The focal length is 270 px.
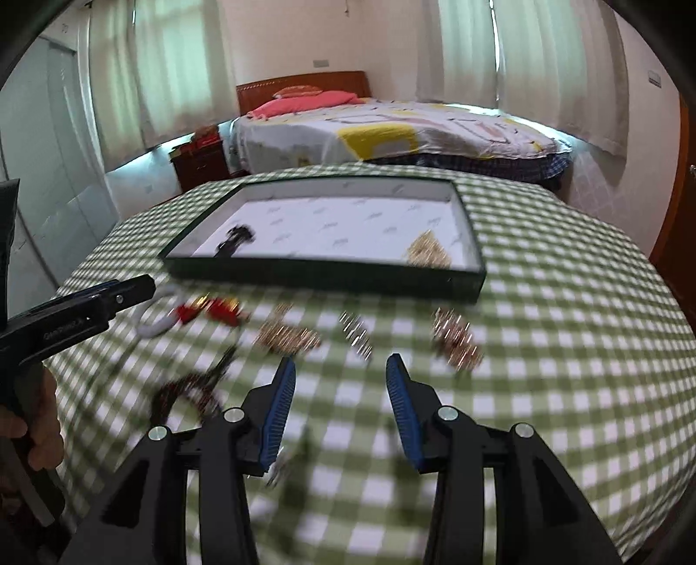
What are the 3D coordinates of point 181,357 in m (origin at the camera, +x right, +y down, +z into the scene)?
(-0.130, 0.048, 0.189)

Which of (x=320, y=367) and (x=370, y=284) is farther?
(x=370, y=284)

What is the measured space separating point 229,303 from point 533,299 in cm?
27.4

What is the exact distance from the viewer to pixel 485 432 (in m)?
0.067

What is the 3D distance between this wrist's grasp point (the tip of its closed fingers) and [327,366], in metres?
0.047

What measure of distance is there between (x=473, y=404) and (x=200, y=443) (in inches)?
5.79

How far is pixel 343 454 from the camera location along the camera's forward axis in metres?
0.129

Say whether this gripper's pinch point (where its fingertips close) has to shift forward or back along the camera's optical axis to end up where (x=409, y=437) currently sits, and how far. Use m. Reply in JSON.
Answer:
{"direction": "back", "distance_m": 0.057}

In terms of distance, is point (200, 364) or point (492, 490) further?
point (200, 364)

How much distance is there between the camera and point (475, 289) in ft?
0.615

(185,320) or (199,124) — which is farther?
(199,124)

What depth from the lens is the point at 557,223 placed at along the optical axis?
0.960 feet

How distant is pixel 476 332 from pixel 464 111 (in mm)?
1709

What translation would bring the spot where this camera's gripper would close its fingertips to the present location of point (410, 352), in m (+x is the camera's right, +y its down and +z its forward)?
(0.048, 0.000, 0.046)

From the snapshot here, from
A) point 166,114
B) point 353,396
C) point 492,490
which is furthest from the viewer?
point 166,114

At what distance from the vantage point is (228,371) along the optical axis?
17.7 cm

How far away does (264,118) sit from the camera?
158.9 centimetres

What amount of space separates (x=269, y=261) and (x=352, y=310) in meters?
0.080

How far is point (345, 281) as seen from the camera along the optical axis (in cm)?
21.7

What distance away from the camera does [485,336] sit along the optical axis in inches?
6.88

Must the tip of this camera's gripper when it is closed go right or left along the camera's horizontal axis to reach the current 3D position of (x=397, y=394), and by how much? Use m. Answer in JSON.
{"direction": "right", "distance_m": 0.021}

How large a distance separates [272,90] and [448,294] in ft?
8.650

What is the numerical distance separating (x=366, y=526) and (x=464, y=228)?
10.56 inches

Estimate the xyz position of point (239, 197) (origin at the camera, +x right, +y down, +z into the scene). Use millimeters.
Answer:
(-162, -165, 392)

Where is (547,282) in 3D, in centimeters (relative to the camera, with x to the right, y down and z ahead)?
(20.9, -1.7, 20.7)

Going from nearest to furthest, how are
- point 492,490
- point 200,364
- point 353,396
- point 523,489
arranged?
point 523,489 < point 492,490 < point 353,396 < point 200,364

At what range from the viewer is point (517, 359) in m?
0.156
